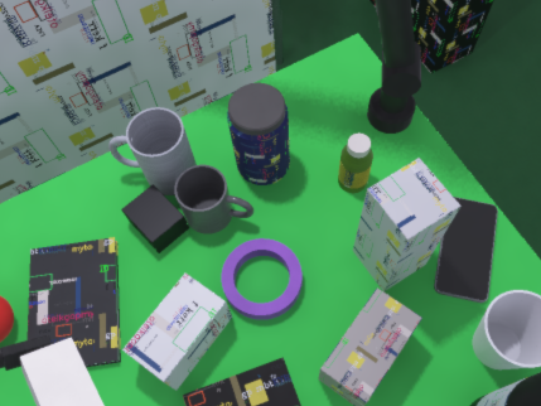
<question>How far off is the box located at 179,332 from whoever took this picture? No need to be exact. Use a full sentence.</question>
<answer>The box located at 179,332 has a depth from the camera of 26 in.</answer>
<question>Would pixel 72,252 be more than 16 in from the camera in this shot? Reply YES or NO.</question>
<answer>YES</answer>
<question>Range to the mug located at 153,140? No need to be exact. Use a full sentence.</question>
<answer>From the look of it, the mug located at 153,140 is 33 in from the camera.</answer>
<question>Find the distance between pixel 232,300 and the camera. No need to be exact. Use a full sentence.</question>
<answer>From where the picture was taken, pixel 232,300 is about 29 in away.</answer>
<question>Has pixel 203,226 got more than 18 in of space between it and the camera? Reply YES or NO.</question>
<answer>YES</answer>
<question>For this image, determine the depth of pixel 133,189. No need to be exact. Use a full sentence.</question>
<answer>Pixel 133,189 has a depth from the camera of 33 in.</answer>
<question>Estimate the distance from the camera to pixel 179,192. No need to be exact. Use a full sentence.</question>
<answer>In camera coordinates, pixel 179,192 has a depth of 30 in.</answer>
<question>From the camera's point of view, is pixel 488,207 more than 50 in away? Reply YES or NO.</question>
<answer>NO</answer>
